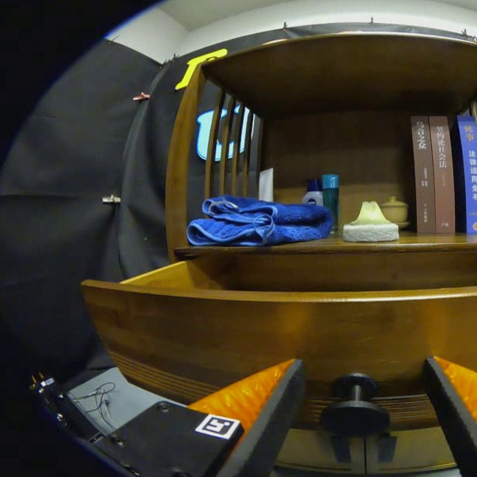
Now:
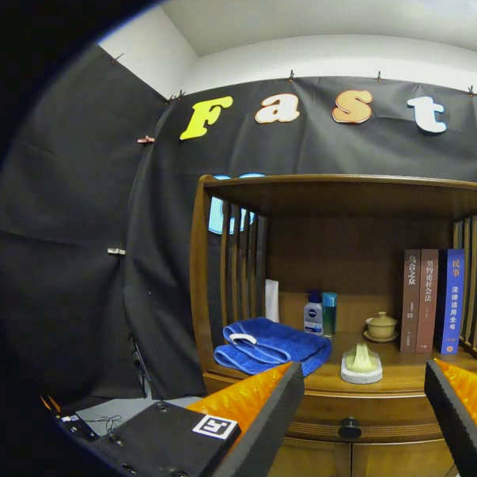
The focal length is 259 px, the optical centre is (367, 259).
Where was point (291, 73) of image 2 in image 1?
[285, 25]
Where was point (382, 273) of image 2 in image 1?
[389, 160]
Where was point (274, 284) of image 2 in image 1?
[268, 173]
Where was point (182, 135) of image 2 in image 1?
[177, 86]
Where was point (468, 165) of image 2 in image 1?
hidden
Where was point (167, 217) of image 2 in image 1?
[163, 159]
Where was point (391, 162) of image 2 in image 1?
hidden
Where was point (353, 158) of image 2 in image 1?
hidden
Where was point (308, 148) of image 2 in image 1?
hidden
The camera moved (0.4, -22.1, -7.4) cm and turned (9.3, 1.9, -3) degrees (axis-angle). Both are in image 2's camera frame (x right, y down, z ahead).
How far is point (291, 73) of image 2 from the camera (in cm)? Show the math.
Match in image 1: (285, 25)
Lens distortion: too large to triangulate
Estimated depth ≈ 107.4 cm
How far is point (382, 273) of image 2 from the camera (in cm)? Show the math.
Match in image 1: (389, 160)
Lens distortion: too large to triangulate
Estimated depth ≈ 72.7 cm
